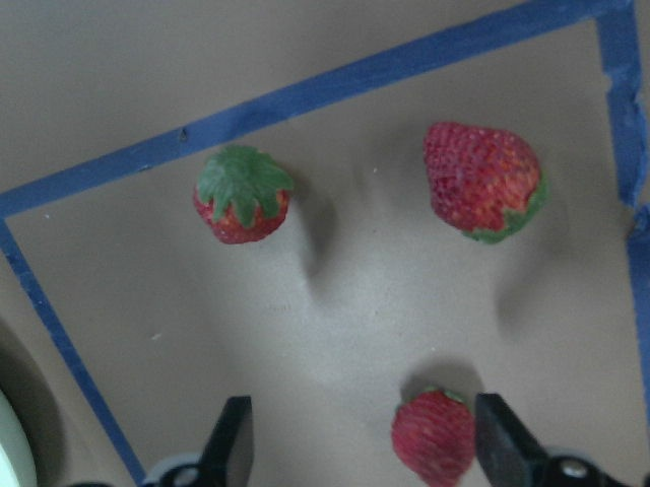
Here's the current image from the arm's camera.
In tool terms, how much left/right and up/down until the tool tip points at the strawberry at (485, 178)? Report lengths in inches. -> right 1.2, up 3.1
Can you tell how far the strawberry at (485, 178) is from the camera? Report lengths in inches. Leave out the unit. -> 4.9
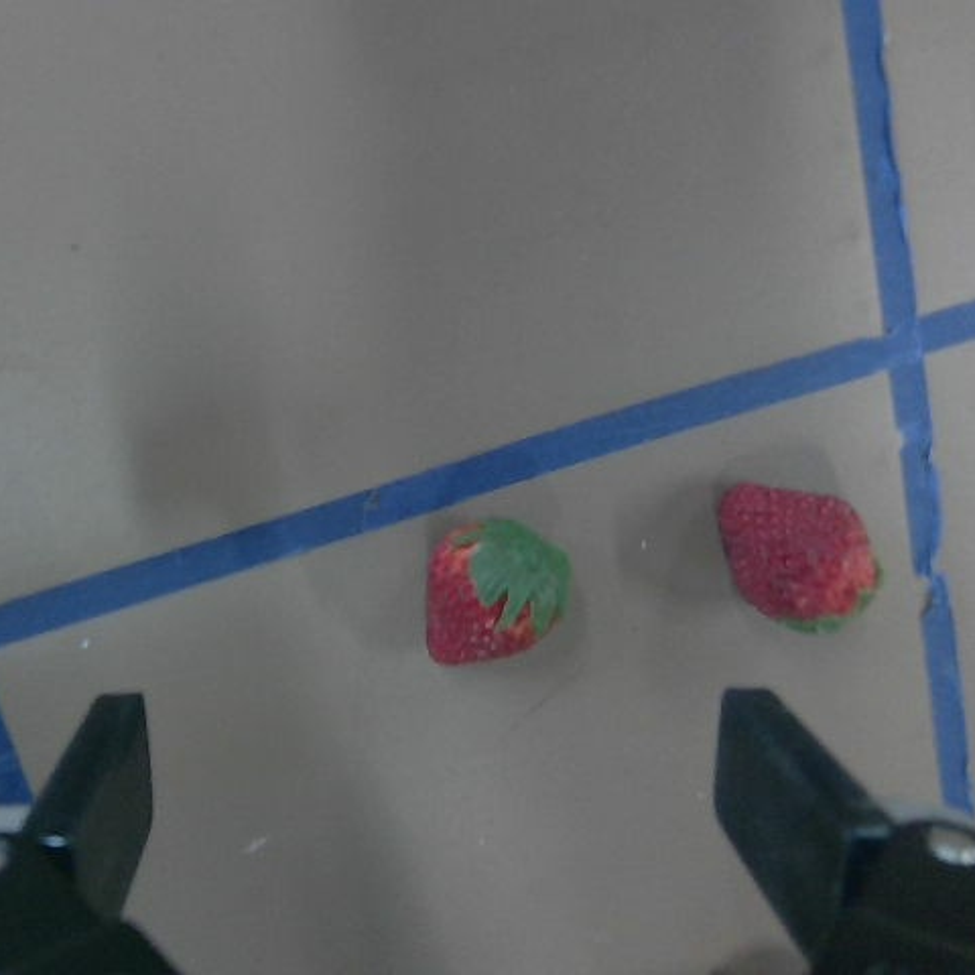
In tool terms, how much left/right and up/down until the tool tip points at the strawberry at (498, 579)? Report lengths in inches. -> right 0.6, up 0.4
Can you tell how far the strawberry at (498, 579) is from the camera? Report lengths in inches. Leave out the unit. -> 7.9
